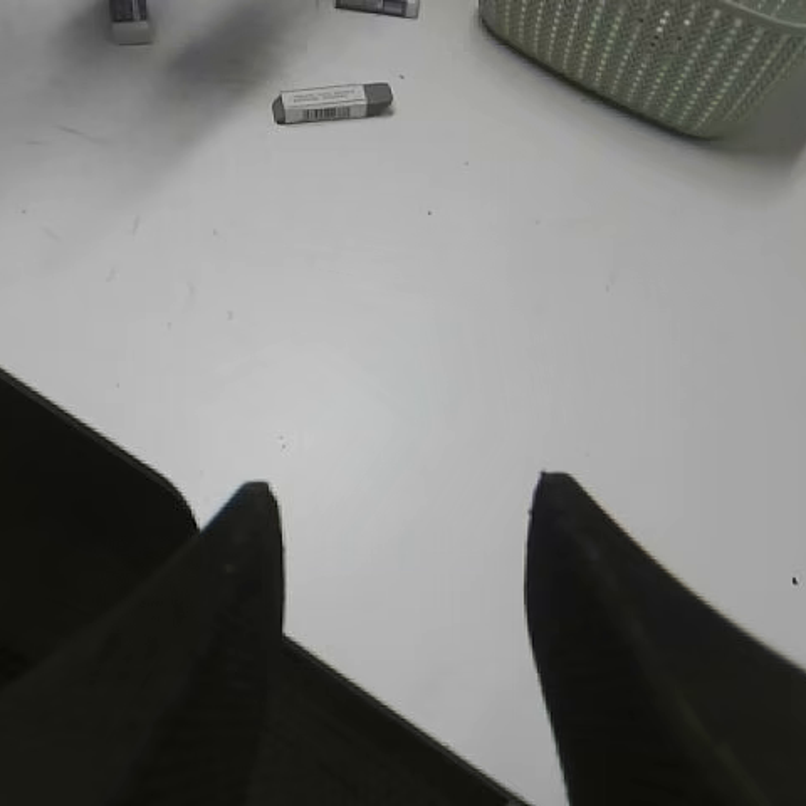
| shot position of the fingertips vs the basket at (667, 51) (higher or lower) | lower |
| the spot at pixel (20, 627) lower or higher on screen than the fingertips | lower |
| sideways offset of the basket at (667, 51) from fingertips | right: 0.138 m |
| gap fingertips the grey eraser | 0.362 m |
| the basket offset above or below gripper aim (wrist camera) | up: 0.048 m |
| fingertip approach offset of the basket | 0.350 m |
